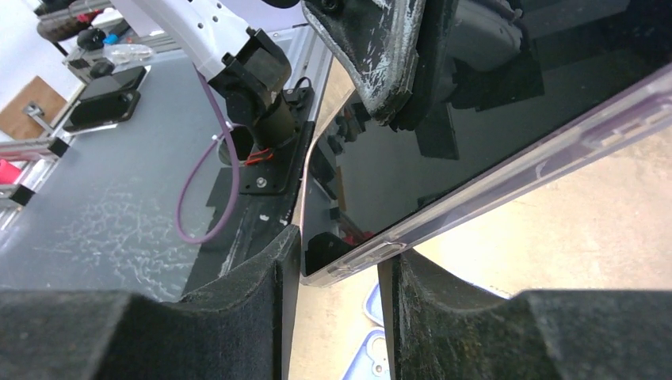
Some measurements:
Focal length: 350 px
> Is the purple case at (x=369, y=366) sitting left or right of the fingertips? Tell me briefly.
Right, no doubt.
> Is the fingertip distance to the phone at (x=393, y=190) shorter than 8 cm? (yes/no)
Yes
